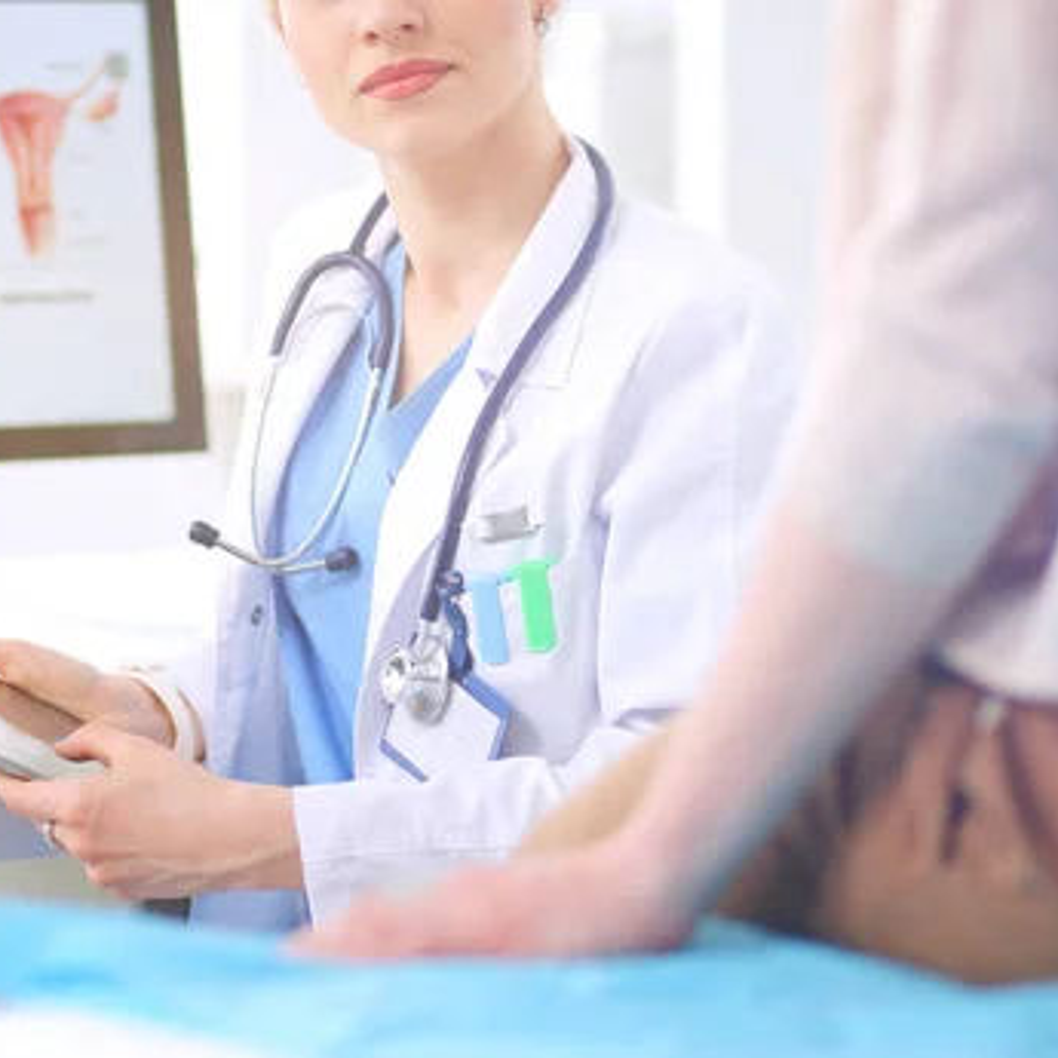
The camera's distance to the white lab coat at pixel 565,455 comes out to 2.0 metres.
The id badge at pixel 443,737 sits 2.0 metres from the camera.
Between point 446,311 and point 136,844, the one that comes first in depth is point 136,844.
